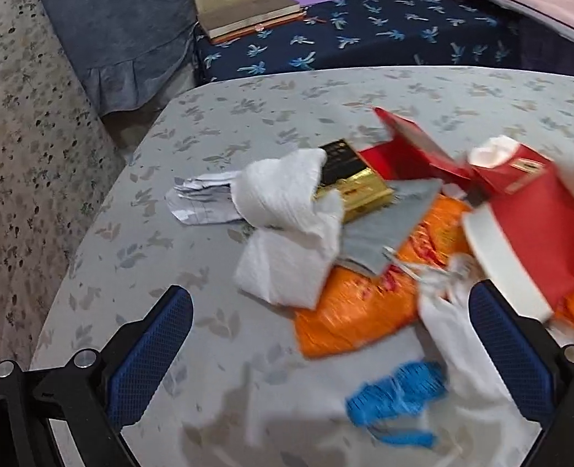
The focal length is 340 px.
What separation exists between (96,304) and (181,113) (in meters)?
0.277

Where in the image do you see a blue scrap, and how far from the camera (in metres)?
(399, 396), 0.162 metres

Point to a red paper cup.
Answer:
[531, 236]

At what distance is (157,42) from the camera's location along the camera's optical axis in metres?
0.672

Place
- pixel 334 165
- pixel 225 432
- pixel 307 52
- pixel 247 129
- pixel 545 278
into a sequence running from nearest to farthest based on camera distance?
1. pixel 545 278
2. pixel 225 432
3. pixel 334 165
4. pixel 247 129
5. pixel 307 52

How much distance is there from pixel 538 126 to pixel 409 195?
198 mm

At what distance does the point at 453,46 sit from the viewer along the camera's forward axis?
0.553 meters

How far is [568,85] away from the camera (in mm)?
309

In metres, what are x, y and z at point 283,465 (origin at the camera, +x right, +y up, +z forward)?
(-0.007, -0.136, 0.165)

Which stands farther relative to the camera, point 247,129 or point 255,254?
point 247,129

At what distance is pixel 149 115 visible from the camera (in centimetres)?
82.6

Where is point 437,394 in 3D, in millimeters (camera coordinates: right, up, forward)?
(79, -93, 161)

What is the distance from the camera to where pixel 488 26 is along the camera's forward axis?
0.536 metres

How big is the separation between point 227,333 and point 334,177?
0.143 metres

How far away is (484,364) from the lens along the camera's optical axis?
141 millimetres

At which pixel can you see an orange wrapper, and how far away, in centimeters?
[360,313], 19.0 centimeters

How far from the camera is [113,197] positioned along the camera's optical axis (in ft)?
1.100

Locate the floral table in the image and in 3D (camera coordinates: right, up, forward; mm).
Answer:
(272, 103), at (-20, 152, 382)

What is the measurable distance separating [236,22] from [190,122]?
34.3 cm

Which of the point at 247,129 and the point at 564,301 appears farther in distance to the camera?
the point at 247,129

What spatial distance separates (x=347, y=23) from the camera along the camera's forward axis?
0.573m
